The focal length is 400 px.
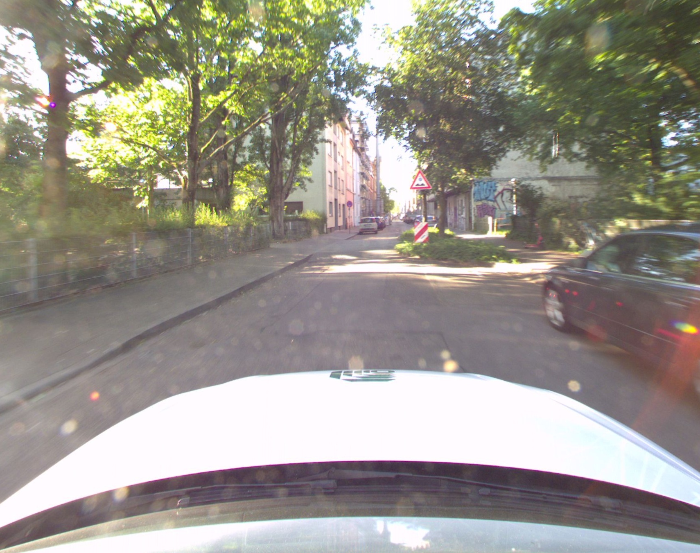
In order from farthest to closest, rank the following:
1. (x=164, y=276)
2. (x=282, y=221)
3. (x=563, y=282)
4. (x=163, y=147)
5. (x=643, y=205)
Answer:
(x=282, y=221) → (x=163, y=147) → (x=643, y=205) → (x=164, y=276) → (x=563, y=282)

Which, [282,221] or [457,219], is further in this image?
[457,219]

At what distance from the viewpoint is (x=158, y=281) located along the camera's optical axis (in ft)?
30.8

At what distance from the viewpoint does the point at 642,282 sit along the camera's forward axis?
356 cm

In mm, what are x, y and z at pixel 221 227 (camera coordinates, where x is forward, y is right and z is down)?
(13628, -4403, -1691)

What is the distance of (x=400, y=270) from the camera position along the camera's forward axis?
1121 cm

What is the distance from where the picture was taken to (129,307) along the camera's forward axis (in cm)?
698

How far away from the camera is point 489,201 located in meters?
30.3

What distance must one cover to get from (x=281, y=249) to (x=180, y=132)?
6.67 meters

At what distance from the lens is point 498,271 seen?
11191 millimetres

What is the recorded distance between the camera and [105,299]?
7486mm

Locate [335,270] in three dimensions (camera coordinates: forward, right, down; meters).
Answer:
(11.99, -0.40, -0.21)

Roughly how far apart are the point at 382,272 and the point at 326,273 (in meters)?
1.64

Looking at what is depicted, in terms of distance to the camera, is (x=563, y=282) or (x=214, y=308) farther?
(x=214, y=308)

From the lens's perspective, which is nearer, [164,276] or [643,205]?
[164,276]

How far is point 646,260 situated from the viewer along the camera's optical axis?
3651 mm

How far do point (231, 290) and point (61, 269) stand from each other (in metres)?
3.06

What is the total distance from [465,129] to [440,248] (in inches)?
170

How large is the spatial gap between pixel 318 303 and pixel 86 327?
3.52m

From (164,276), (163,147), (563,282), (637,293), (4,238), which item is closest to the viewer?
(637,293)

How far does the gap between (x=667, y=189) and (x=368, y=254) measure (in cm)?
984

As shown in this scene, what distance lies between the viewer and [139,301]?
7.40 metres

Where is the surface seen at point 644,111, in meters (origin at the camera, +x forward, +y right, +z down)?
(11.26, 8.92, -4.92)
